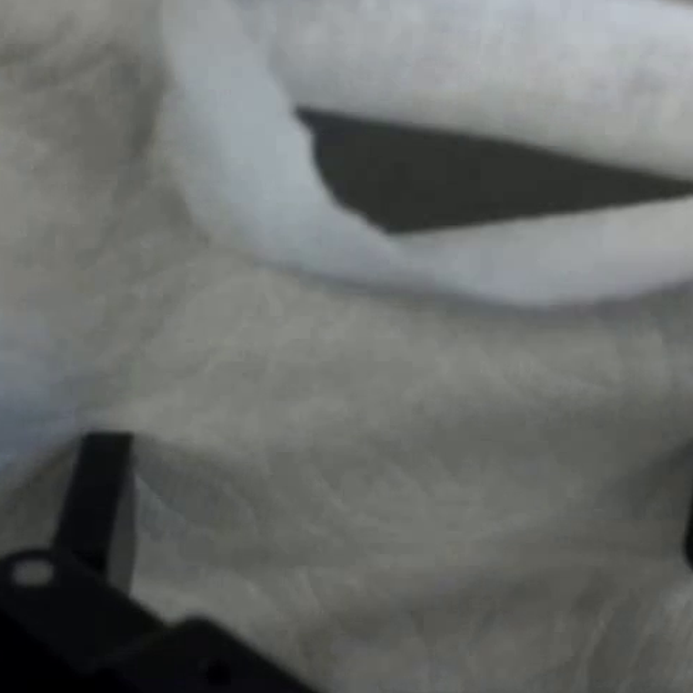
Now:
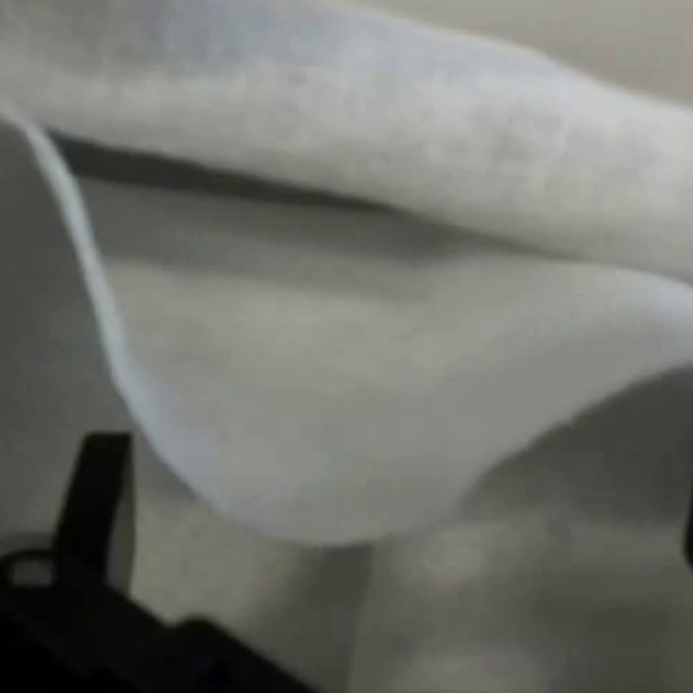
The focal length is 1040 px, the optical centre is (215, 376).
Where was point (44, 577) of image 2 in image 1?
on the gripper
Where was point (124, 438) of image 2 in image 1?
on the gripper
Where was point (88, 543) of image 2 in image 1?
on the gripper
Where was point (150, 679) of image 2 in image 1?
on the gripper
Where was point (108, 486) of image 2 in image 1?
on the gripper
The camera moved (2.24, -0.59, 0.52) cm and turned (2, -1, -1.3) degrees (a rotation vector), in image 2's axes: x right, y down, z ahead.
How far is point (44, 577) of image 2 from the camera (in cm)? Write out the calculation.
Match in image 1: it moves with the camera, so can't triangulate
Estimated depth ≈ 11.6 cm
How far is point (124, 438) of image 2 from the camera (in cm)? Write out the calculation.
Match in image 1: it moves with the camera, so can't triangulate
Estimated depth ≈ 15.0 cm
